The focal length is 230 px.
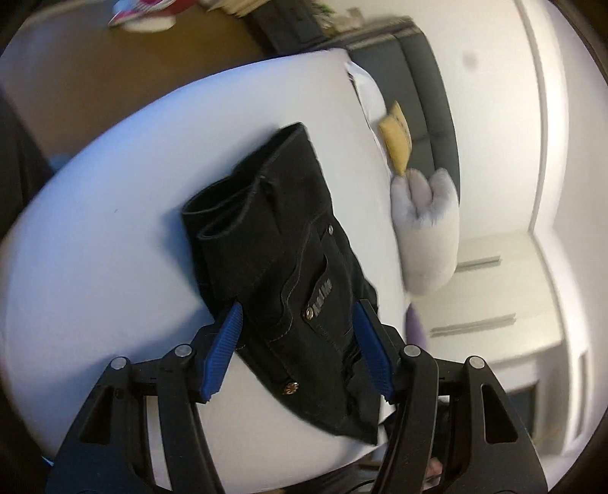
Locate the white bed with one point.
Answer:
(95, 247)

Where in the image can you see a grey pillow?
[426,228]

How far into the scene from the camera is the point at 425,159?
168.9 cm

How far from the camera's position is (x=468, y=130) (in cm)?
147.7

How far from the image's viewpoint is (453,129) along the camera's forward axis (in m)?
1.472

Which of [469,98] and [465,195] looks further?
[465,195]

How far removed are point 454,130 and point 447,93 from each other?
1.095 ft

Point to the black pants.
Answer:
(289, 266)

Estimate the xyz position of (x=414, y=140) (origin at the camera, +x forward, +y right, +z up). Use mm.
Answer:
(1606, 917, 907)

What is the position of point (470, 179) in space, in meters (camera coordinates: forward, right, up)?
(1.767, 1.619, 0.692)

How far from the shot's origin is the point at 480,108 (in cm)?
128.8

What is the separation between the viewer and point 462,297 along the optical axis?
7.536ft

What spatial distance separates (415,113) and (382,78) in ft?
1.237

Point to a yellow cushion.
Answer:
[397, 144]

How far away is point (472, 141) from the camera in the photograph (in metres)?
1.523

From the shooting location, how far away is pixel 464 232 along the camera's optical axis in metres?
2.164

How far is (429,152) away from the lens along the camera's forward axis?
1641 millimetres

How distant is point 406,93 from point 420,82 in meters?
0.162

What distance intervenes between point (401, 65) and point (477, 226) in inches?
72.08
